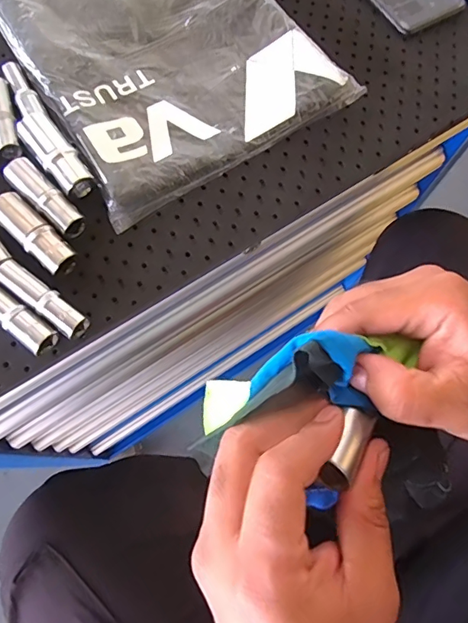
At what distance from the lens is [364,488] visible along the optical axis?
21.8 centimetres

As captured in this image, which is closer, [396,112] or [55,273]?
[55,273]

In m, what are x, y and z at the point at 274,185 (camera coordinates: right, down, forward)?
(0.034, -0.108, 0.394)

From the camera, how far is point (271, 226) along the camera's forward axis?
1.260 feet

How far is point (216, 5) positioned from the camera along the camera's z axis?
17.11 inches

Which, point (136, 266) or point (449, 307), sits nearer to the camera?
point (449, 307)

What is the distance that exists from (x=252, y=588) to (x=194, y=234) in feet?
0.85

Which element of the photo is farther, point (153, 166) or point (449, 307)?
point (153, 166)

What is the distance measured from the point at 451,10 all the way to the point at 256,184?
10.92 inches

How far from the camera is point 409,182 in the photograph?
0.62m

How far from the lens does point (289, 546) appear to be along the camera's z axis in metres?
0.18

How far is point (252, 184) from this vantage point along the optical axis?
1.295 feet

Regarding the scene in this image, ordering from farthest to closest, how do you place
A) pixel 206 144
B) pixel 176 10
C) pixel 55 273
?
pixel 176 10 > pixel 206 144 > pixel 55 273

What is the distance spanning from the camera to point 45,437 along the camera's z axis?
0.62 m

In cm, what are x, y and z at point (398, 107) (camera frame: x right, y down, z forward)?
(15.1, -18.9, 42.5)

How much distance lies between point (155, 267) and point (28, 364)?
0.387 ft

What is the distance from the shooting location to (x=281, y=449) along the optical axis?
194 mm

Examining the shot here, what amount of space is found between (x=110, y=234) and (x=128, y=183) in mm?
43

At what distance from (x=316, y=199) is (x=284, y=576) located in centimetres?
28.9

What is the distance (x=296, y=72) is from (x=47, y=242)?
262 mm

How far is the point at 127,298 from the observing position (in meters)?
0.36

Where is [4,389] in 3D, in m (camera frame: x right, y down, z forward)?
(-0.166, 0.055, 0.337)

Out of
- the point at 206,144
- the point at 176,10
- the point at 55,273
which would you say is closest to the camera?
the point at 55,273
